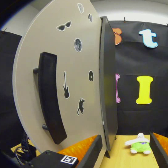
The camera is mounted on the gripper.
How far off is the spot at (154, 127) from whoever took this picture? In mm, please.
660
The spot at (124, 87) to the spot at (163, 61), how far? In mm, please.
455
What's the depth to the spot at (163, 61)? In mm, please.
624
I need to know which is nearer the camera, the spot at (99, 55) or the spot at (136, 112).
spot at (99, 55)
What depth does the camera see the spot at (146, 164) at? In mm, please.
257
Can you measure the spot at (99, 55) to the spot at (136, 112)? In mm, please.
673
